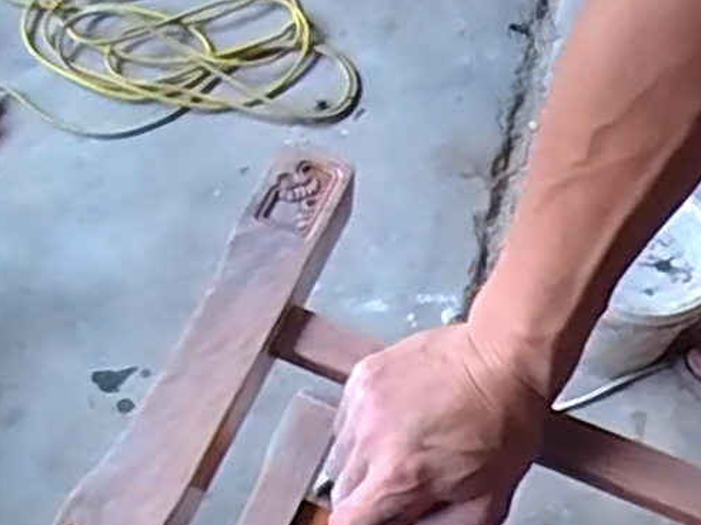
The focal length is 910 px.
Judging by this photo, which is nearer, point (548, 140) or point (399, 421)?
point (548, 140)

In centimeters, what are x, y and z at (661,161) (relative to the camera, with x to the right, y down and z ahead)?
(12.3, -4.0, 35.9)

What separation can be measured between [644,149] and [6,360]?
3.040 ft

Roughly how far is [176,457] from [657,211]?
258 millimetres

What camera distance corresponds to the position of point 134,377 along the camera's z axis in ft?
3.588

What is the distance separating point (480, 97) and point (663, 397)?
1.658 feet

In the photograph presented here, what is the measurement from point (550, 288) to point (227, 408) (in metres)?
0.177

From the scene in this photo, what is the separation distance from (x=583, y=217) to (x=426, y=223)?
2.696 feet

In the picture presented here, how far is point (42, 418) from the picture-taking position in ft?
3.461

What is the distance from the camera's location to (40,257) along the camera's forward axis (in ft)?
3.853

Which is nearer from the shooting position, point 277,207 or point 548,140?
point 548,140

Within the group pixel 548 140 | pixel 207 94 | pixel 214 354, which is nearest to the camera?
pixel 548 140

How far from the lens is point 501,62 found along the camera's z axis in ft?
4.459

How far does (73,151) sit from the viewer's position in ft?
4.165

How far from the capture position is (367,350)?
499mm

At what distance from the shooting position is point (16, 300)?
113.7 centimetres

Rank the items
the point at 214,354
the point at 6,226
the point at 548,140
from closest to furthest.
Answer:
the point at 548,140, the point at 214,354, the point at 6,226

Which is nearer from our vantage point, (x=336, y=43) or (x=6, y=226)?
(x=6, y=226)

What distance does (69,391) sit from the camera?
1082mm

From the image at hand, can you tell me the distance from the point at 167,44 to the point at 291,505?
0.820m

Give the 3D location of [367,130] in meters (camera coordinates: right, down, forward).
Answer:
(0.024, -0.187, 1.291)

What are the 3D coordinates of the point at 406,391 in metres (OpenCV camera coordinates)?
(0.028, 0.064, 0.452)

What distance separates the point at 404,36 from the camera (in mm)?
1398
